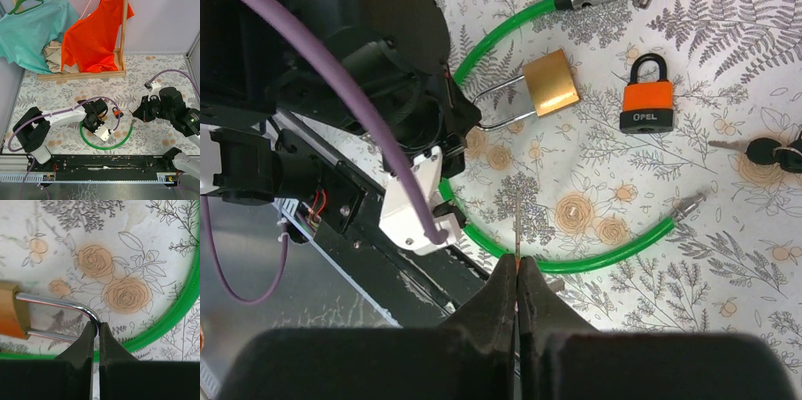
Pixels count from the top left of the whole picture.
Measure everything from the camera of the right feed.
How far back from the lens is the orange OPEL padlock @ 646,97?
Looks like 33.6 centimeters.

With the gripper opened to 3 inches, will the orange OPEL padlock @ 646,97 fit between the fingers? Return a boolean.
True

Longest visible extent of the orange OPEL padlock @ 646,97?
Roughly 7.5 centimeters.

